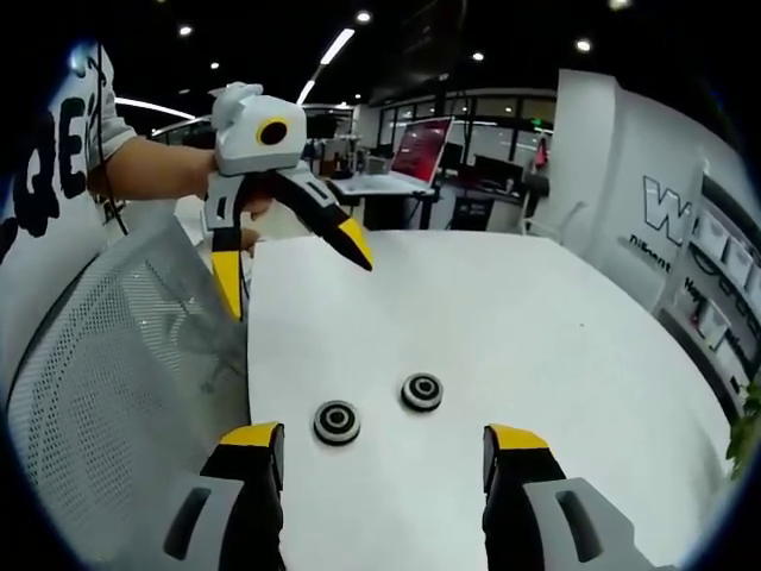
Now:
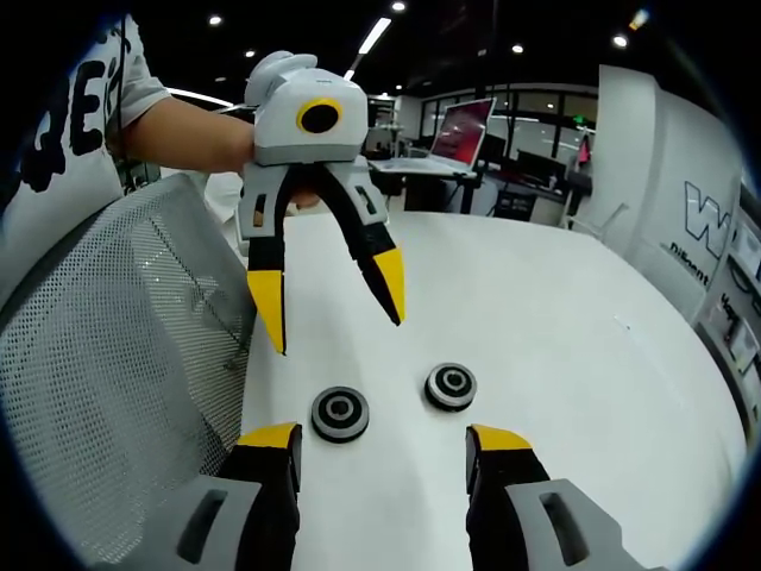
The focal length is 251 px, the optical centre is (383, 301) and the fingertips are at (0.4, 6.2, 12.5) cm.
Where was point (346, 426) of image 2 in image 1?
[343, 431]
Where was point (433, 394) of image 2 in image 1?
[408, 399]
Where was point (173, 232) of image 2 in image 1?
[163, 269]
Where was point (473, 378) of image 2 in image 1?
[440, 384]
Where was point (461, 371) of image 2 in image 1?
[430, 379]
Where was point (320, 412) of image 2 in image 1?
[321, 421]
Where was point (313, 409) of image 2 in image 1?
[315, 419]
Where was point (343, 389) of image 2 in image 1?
[338, 402]
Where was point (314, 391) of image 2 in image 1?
[314, 405]
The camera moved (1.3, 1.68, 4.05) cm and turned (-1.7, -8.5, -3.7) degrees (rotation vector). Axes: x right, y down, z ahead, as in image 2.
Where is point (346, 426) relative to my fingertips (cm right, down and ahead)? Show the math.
Same point in image 1: (343, 431)
Lens distortion: too large to triangulate
Estimated depth: about 15.6 cm
Right of the camera: about -2.5 cm
Down from the camera: about 8.6 cm
Offset = (right, down, depth) - fingertips = (-2.5, 8.6, 15.6) - (0.4, 6.2, 12.5) = (-2.9, 2.4, 3.1) cm
Would closing now pinch that exact spot? no
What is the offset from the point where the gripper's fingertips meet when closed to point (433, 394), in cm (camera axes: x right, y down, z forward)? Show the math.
Same point in image 1: (408, 399)
Lens distortion: small
Corrected for the turn = (408, 399) rotated by (1.7, 8.5, 3.7) degrees = (440, 395)
Shift in x = 440 - 433 = 7 px, too small to triangulate
Estimated depth: about 18.4 cm
Right of the camera: about 3.9 cm
Down from the camera: about 7.2 cm
Offset = (right, down, depth) - fingertips = (3.9, 7.2, 18.4) - (0.4, 6.2, 12.5) = (3.5, 1.0, 5.9) cm
Would closing now pinch that exact spot? no
